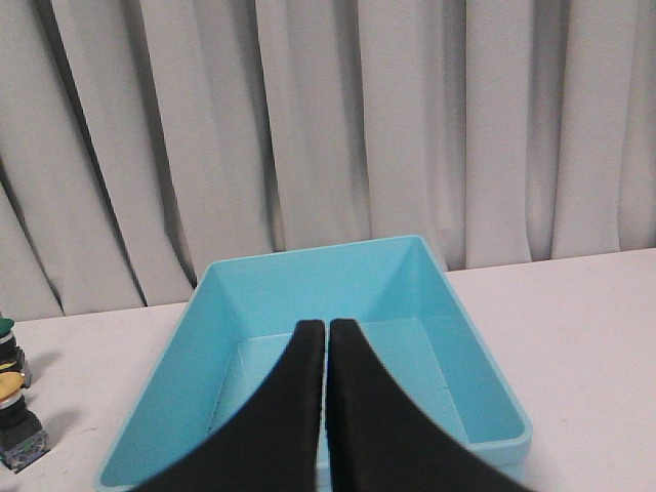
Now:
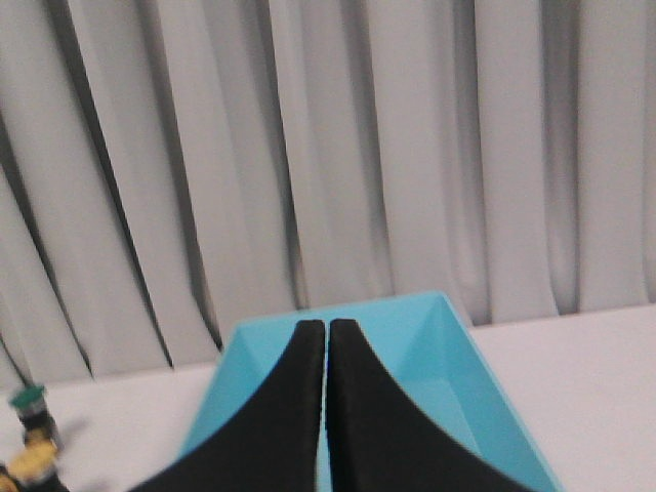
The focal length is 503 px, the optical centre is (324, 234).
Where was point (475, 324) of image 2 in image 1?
[450, 268]
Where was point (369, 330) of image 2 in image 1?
[345, 270]
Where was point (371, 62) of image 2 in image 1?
out of view
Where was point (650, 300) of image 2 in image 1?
[621, 248]
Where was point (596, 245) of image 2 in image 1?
[573, 192]
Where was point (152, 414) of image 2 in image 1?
[124, 349]
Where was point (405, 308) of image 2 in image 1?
[382, 249]
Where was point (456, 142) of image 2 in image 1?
[441, 81]
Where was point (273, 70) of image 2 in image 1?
out of view
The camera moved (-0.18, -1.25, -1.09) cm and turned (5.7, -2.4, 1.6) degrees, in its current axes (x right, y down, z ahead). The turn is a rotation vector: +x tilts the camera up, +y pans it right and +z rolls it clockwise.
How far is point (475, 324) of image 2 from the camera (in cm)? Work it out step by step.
Same point in image 1: (450, 268)
Lens distortion: small
Corrected for the turn = (450, 268) rotated by (-5.7, 2.4, -1.6) degrees = (476, 316)
Parallax in y = 316 - 324 = -8 px, too small to triangulate
Depth: about 68.3 cm
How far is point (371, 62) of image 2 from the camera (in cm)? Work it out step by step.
Same point in image 1: out of view, so can't triangulate
Depth: about 59.9 cm
